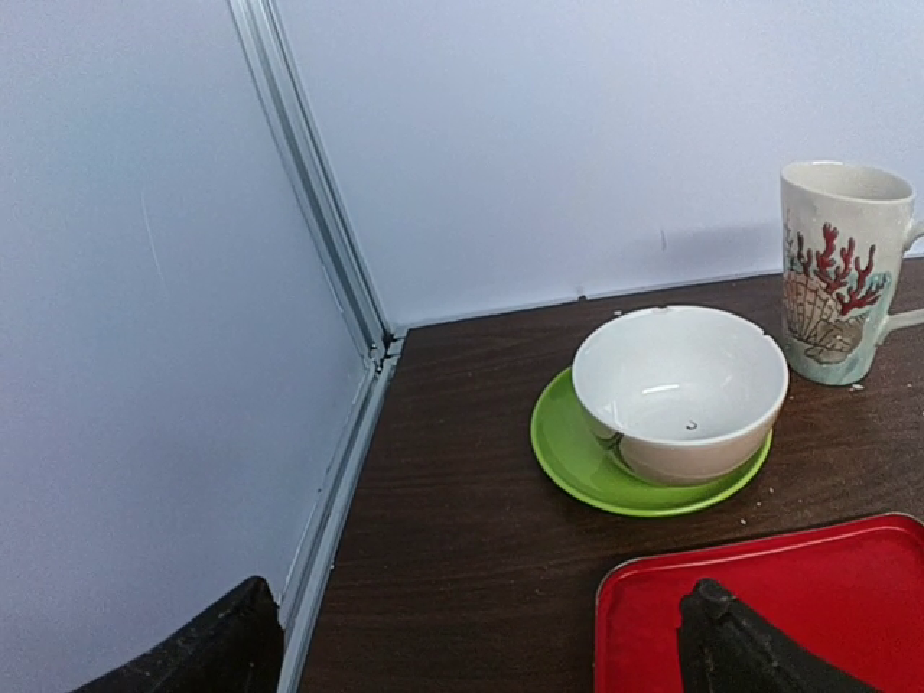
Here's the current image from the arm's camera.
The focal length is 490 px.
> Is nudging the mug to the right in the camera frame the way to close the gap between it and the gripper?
No.
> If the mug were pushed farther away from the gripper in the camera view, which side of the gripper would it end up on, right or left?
Right.
